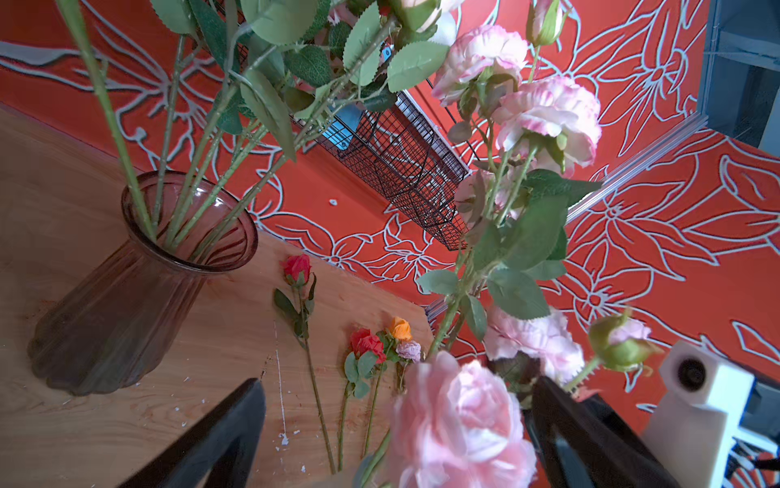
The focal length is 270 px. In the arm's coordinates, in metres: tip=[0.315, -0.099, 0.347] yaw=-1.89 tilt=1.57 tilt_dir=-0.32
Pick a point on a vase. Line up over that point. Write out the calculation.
Vase: at (104, 336)
Going straight down, the gripper lands: below the image
Offset right in the image ≈ -0.106 m
Offset up in the image ≈ 0.114 m
Image right, in the arm's axes = (cos(yaw), sin(yaw)) = (cos(-1.89), sin(-1.89)) = (-0.314, -0.949)
Image up, in the arm's axes = (-sin(yaw), cos(yaw)) = (0.949, -0.314)
Move = offset right × image right + offset up × image up = -0.106 × (-0.314, -0.949) + 0.114 × (0.949, -0.314) = (0.141, 0.065) m
Goal = tip + move = (0.315, -0.099) + (0.141, 0.065) = (0.456, -0.034) m
Length of the move = √(0.141² + 0.065²) = 0.155 m
Lined up before moving (within 0.02 m)? 0.155 ≥ 0.02, so no
